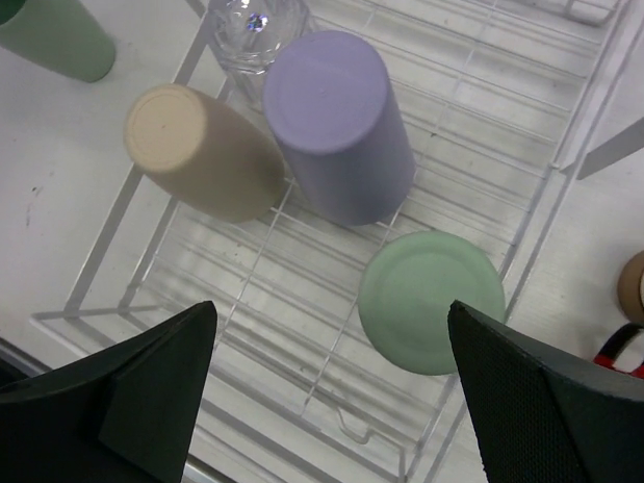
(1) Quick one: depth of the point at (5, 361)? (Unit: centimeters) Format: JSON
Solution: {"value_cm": 41.0}
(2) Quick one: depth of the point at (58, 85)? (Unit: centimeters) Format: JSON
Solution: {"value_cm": 43.4}
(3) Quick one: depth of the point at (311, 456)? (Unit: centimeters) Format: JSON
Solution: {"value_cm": 34.1}
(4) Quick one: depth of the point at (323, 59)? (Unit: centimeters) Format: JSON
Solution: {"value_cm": 19.0}
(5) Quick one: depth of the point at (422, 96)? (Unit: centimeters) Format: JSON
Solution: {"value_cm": 35.6}
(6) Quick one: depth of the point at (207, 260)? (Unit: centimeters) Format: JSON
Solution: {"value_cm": 38.0}
